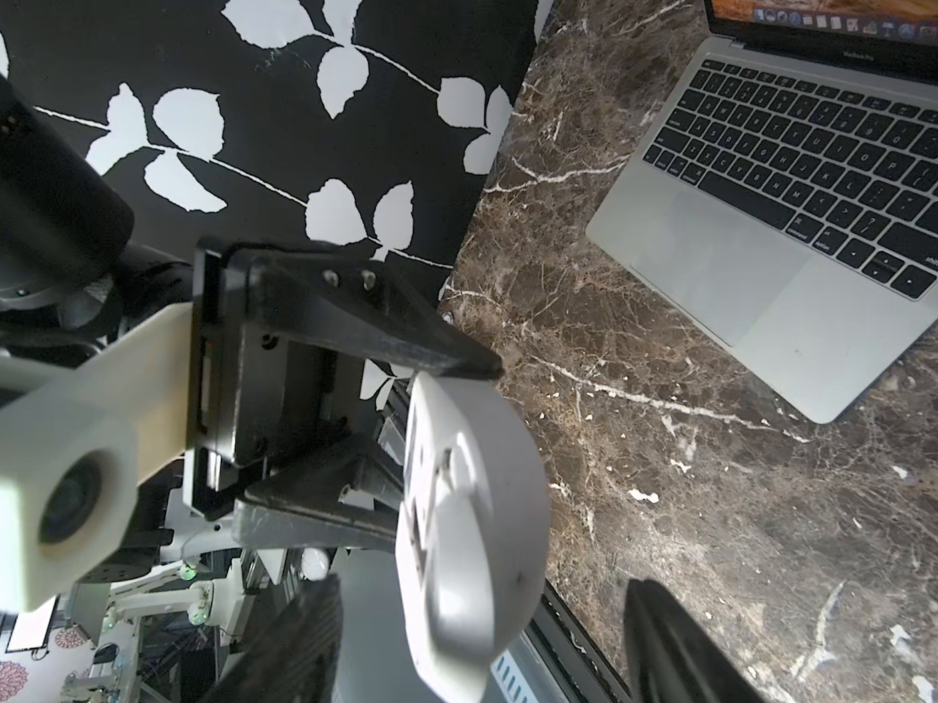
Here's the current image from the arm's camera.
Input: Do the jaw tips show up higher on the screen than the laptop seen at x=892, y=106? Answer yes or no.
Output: No.
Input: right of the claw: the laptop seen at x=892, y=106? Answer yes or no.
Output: Yes.
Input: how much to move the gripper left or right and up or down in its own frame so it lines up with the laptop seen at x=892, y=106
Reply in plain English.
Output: Aligning the claw with the laptop seen at x=892, y=106 in gripper coordinates takes 293 mm right and 86 mm up.
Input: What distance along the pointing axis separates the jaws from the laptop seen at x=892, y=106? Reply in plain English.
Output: Measured along the approach axis, the fingertips are short of the laptop seen at x=892, y=106 by 294 mm.
